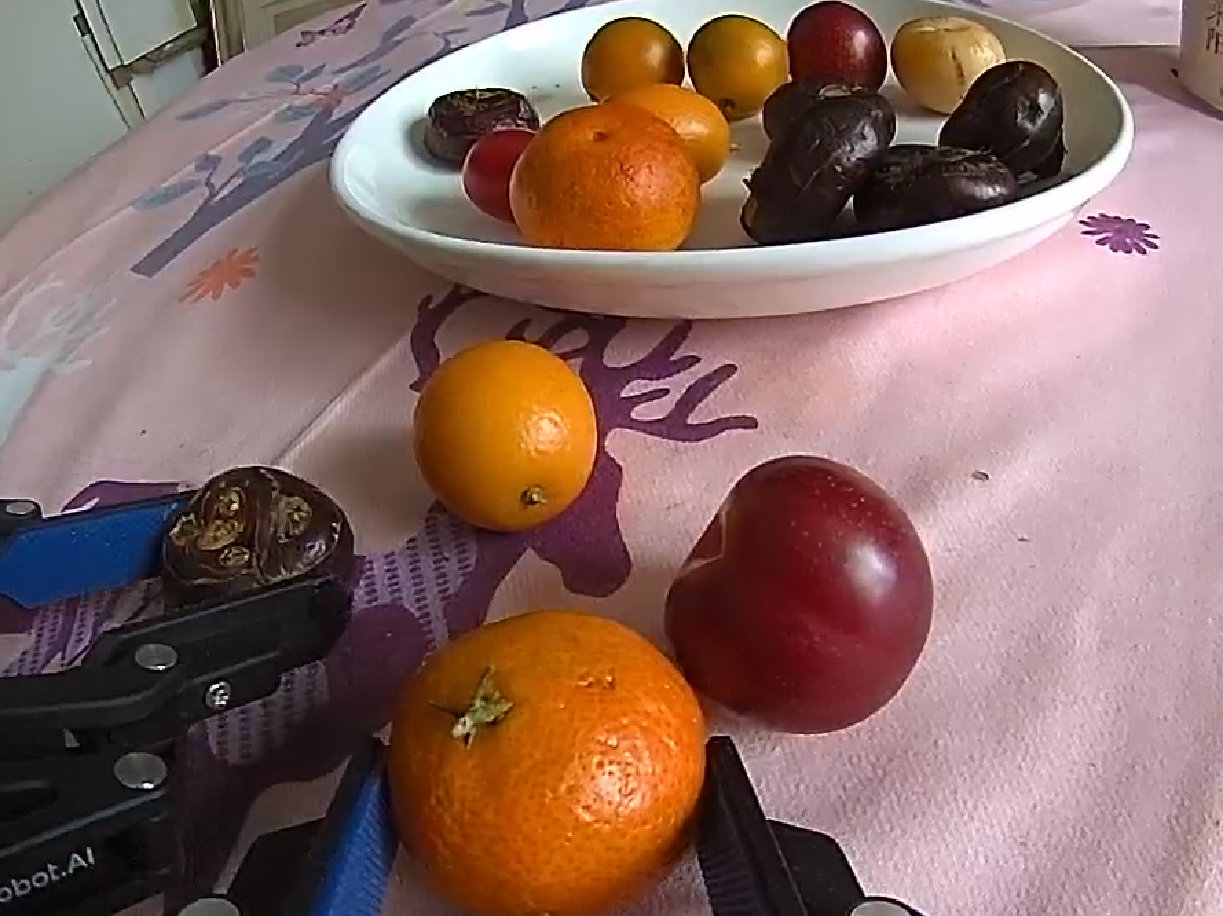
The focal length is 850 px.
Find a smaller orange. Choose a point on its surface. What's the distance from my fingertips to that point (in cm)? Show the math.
Where the fingertips would meet: at (557, 781), depth: about 12.9 cm
Smaller orange: at (501, 420), depth: about 15.3 cm
Ahead = object depth - fingertip depth = 15.3 - 12.9 = 2.4 cm
Right of the fingertips: about -1.0 cm
Down from the fingertips: about -6.0 cm
Distance = sqrt(ahead^2 + right^2 + down^2) = sqrt(2.4^2 + (-1.0)^2 + (-6.0)^2) = 6.5 cm
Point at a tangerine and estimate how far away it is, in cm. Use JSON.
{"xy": [546, 742], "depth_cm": 9.9}
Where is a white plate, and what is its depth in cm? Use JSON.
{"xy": [539, 65], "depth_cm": 31.8}
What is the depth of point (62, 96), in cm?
109.0
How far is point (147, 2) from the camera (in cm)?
114.6
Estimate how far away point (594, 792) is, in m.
0.098
